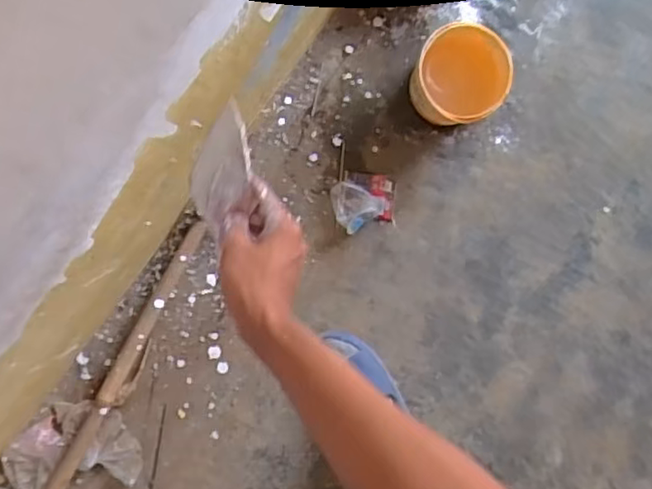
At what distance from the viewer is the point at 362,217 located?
3.929 ft

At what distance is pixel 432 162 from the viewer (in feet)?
3.98

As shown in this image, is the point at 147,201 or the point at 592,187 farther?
the point at 592,187

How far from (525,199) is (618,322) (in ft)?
1.01

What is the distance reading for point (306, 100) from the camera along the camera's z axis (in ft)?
3.93

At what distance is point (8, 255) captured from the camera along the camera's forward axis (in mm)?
539

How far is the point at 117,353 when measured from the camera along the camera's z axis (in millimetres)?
1222

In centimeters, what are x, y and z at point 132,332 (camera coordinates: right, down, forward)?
(-35.9, 16.3, 120.7)

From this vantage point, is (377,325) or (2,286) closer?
(2,286)

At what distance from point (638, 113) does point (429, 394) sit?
26.72 inches

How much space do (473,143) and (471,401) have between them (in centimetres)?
51.0

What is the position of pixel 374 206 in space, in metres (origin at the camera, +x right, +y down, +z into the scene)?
(0.092, -0.070, 1.191)

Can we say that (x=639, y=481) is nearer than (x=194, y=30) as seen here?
No

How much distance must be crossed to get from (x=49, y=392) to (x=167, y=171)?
626 mm

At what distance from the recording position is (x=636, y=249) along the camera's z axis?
1.24m

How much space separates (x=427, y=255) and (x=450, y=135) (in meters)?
0.23

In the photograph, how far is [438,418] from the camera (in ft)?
4.18

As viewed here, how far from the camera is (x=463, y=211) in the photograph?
4.007ft

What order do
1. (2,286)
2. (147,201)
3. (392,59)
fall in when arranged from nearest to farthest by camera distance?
(2,286), (147,201), (392,59)

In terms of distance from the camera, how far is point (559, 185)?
121.9cm

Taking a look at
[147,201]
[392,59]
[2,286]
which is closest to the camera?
[2,286]

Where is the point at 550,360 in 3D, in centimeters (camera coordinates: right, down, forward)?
(44.1, 22.7, 123.6)

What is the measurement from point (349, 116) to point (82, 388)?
2.359ft
